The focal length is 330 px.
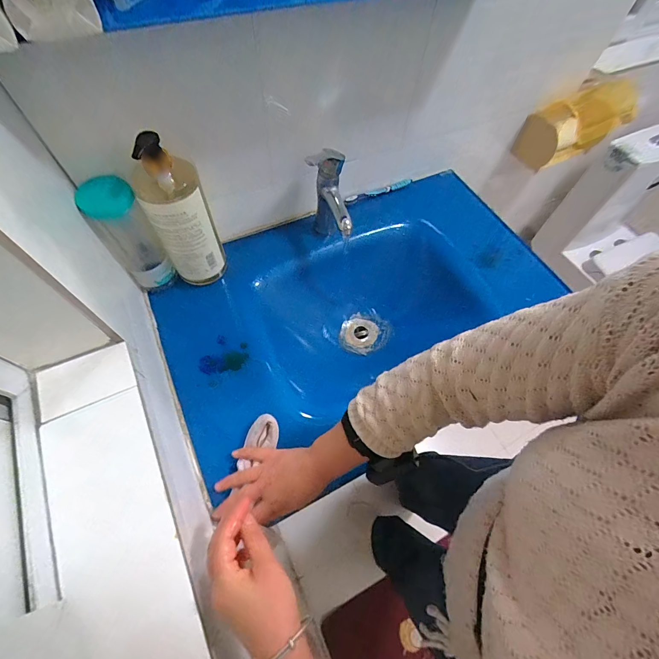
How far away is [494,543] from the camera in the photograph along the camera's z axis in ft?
0.92

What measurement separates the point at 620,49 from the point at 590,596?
1351 mm

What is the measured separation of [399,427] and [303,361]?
1.119 feet

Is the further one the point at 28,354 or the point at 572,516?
the point at 28,354

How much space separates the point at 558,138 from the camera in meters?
0.84

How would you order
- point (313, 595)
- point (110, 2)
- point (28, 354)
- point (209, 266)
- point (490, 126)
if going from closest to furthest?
point (110, 2) < point (28, 354) < point (209, 266) < point (490, 126) < point (313, 595)

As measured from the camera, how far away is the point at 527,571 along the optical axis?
227 millimetres

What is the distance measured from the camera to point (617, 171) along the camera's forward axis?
1.00 m

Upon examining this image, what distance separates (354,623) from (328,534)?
24.8 centimetres

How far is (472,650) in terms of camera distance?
299 mm

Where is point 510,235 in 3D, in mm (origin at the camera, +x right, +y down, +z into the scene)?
(419, -217, 761)

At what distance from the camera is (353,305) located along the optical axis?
0.78 m

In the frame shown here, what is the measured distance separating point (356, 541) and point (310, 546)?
5.97 inches

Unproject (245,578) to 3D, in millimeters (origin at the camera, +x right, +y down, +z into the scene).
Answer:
(-76, 225, 296)

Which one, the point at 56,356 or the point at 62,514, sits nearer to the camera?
the point at 62,514

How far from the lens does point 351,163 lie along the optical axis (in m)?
1.05

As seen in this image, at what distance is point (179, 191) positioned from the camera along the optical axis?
496mm

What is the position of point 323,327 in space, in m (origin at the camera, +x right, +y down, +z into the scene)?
(-0.014, -0.005, 0.753)

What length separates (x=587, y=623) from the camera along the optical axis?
0.18 meters

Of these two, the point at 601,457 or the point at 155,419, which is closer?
the point at 601,457

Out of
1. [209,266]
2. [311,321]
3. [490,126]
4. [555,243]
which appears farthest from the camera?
[555,243]

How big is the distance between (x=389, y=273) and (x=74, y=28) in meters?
0.62

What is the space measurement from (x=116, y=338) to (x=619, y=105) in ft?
4.17
